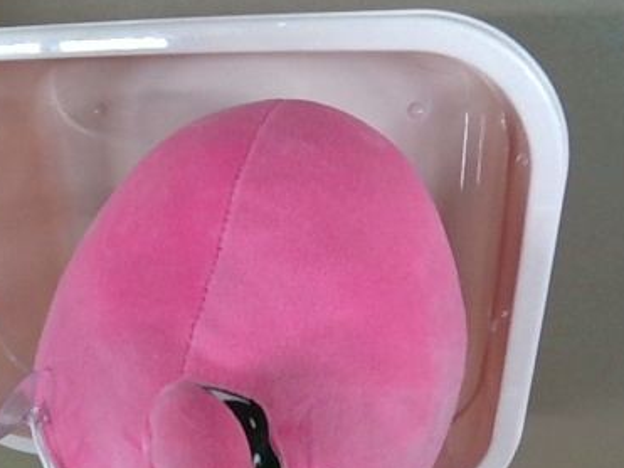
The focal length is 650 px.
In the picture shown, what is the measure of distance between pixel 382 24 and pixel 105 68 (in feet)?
0.77

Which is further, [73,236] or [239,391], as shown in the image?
[73,236]

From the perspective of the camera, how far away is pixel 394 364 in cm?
17.8

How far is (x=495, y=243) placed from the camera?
1.330 feet

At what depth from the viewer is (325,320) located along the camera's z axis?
0.571 feet

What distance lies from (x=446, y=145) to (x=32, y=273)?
279mm

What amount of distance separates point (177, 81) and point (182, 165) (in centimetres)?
22.5

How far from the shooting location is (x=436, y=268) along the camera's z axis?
19.9 centimetres

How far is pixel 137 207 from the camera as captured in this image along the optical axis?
197 mm

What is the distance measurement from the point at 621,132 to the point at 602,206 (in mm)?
42

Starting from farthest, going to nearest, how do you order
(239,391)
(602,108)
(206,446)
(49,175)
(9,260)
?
(49,175), (9,260), (602,108), (239,391), (206,446)

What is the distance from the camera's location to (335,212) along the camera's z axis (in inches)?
7.59

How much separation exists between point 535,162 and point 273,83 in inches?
7.74

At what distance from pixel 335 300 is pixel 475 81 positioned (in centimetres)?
23.7

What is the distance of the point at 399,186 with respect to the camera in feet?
0.69

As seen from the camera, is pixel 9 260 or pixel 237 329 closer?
pixel 237 329

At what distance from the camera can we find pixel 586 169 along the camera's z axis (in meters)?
0.39

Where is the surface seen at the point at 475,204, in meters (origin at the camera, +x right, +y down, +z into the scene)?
(0.095, -0.016, 0.400)

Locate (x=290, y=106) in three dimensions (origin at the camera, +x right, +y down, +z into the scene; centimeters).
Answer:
(-0.8, -4.1, 22.0)

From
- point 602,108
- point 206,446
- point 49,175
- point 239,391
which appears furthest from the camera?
point 49,175

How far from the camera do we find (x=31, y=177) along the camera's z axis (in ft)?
1.39

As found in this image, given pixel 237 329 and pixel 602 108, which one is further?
pixel 602 108

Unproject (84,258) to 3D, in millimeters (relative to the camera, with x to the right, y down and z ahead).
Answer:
(-68, 7, 189)
